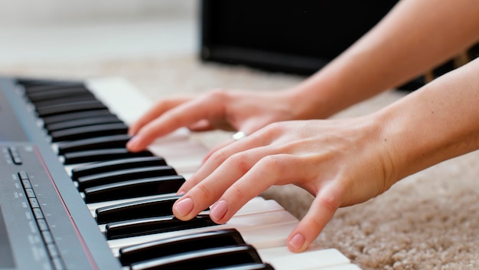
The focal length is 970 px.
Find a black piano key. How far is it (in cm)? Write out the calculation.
Pixel: (180, 245)
Edge pixels: (119, 256), (240, 235)
Size in pixels = sqrt((240 - 119)**2 + (256 - 235)**2) = 123 px
Real size ~ 8.3 cm
Distance = focal length * real size / size in pixels = 970 * 8.3 / 123 = 65.5 cm
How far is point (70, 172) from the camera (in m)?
0.793
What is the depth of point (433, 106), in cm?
74.0
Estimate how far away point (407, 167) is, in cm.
74.3
